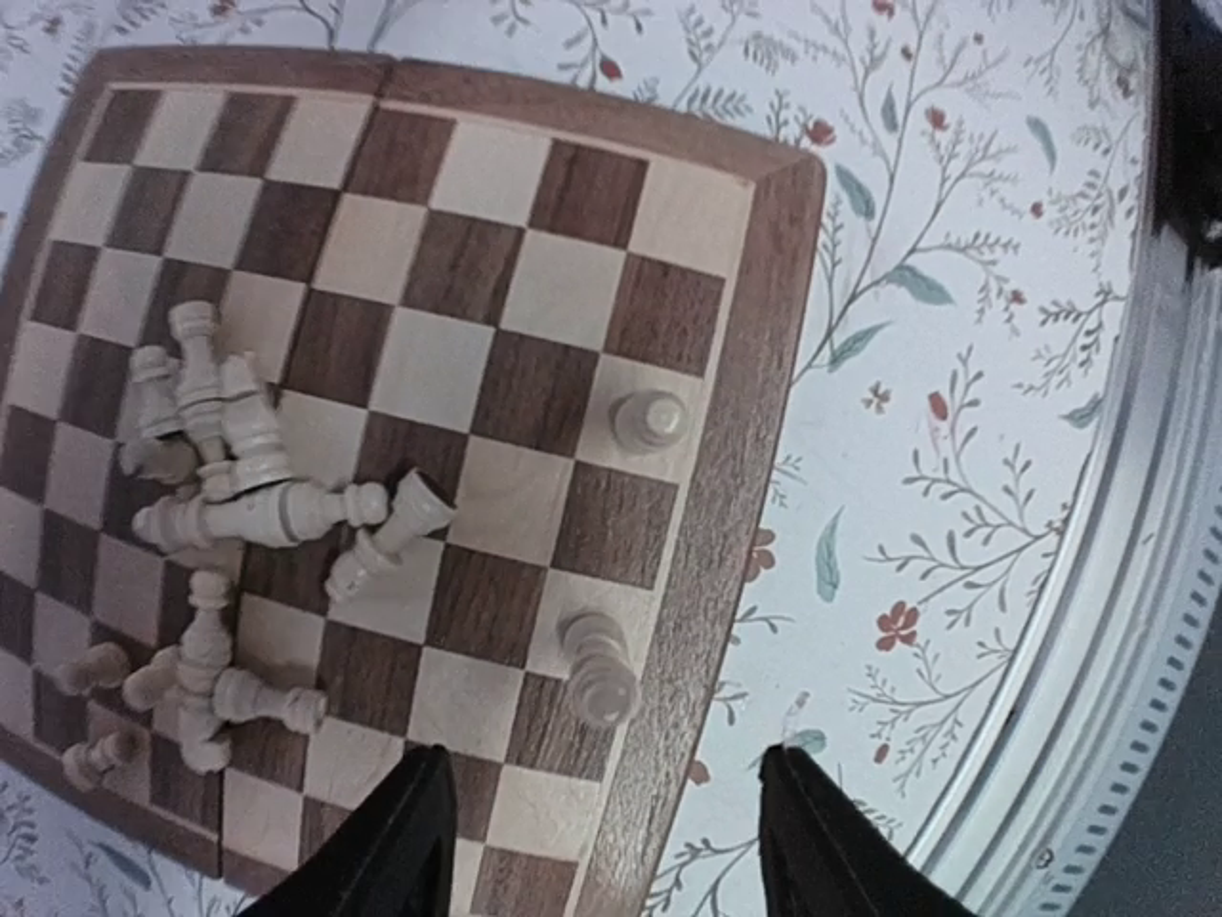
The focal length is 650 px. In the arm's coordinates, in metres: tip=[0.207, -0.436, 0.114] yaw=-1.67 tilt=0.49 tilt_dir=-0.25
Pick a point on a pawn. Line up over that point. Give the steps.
Pawn: pixel (104, 663)
Spot straight below the gripper: (594, 701)
Error right in the image ≈ -0.156 m
Error up in the image ≈ -0.015 m (measured in the arm's xy plane; from this camera angle, the point appears above the landing spot)
Image right, in the arm's axes = (cos(yaw), sin(yaw)) = (cos(-1.67), sin(-1.67)) = (-0.099, -0.995)
Image up, in the arm's axes = (-sin(yaw), cos(yaw)) = (0.995, -0.099)
Move = error right × image right + error up × image up = -0.156 × (-0.099, -0.995) + (-0.015) × (0.995, -0.099) = (0.001, 0.157) m
Target = tip + move = (0.207, -0.436) + (0.001, 0.157) = (0.208, -0.279) m
Length of the move = √(0.001² + 0.157²) = 0.157 m
Lined up to begin with (within 0.02 m)? 0.157 ≥ 0.02, so no
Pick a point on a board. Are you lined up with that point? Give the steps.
Board: pixel (455, 258)
Spot straight below the gripper: (594, 701)
Error right in the image ≈ -0.037 m
Error up in the image ≈ 0.109 m
Image right, in the arm's axes = (cos(yaw), sin(yaw)) = (cos(-1.67), sin(-1.67)) = (-0.099, -0.995)
Image up, in the arm's axes = (-sin(yaw), cos(yaw)) = (0.995, -0.099)
Move = error right × image right + error up × image up = -0.037 × (-0.099, -0.995) + 0.109 × (0.995, -0.099) = (0.112, 0.026) m
Target = tip + move = (0.207, -0.436) + (0.112, 0.026) = (0.319, -0.410) m
Length of the move = √(0.112² + 0.026²) = 0.115 m
Lined up (within 0.02 m)? 0.115 ≥ 0.02, so no
